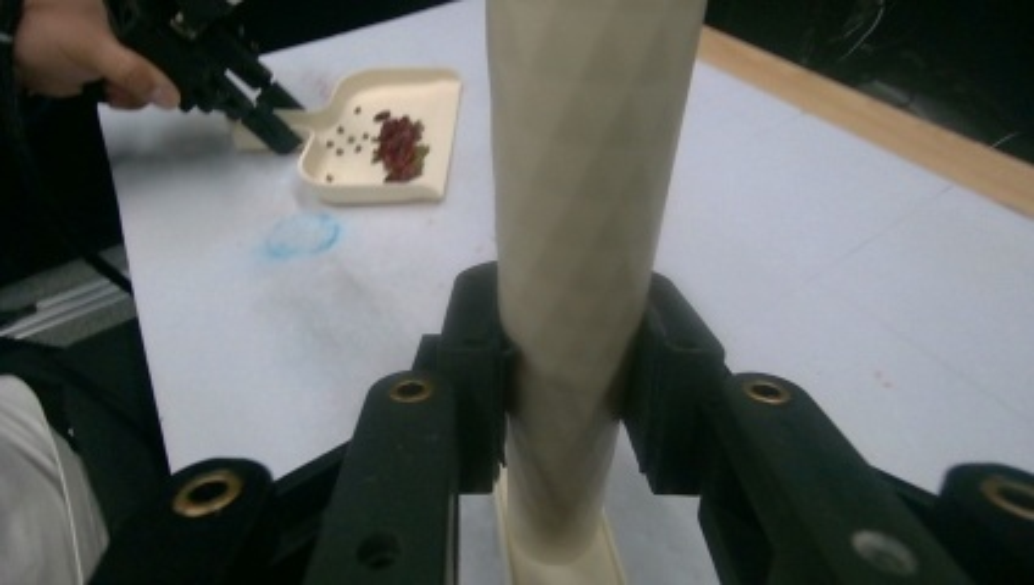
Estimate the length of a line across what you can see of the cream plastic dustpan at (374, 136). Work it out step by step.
True size ≈ 11.5 cm
Opposite edges: (308, 136), (452, 136)
Size in the image = 452 - 308 = 144 px
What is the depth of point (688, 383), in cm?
7.7
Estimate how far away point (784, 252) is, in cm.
32.4
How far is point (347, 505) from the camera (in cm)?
5.2
